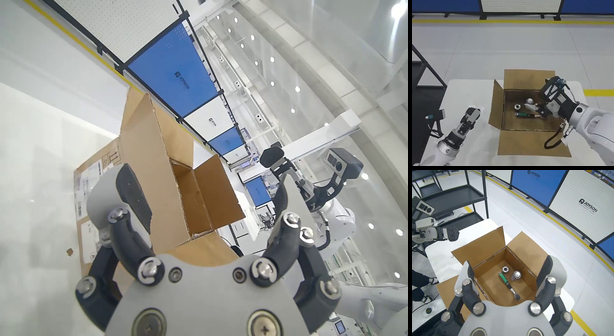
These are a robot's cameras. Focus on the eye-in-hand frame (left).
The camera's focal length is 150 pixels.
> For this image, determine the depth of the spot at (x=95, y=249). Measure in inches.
10.4 inches
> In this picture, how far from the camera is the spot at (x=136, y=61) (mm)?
2034 millimeters
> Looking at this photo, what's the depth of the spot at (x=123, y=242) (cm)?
6.6 centimeters
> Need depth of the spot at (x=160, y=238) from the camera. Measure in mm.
175 millimeters
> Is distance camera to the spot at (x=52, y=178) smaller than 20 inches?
yes
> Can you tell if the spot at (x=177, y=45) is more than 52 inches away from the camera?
yes
